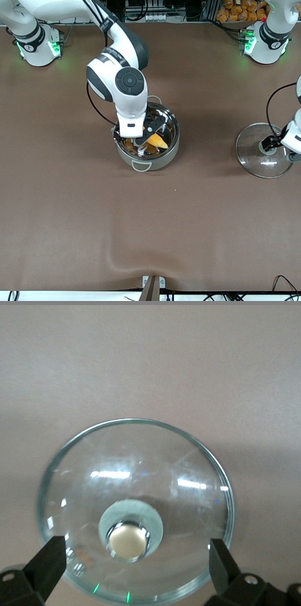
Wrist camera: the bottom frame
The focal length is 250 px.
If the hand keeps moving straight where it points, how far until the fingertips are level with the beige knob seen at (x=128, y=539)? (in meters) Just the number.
0.079

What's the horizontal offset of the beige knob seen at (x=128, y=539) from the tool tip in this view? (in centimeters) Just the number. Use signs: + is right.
-1.5

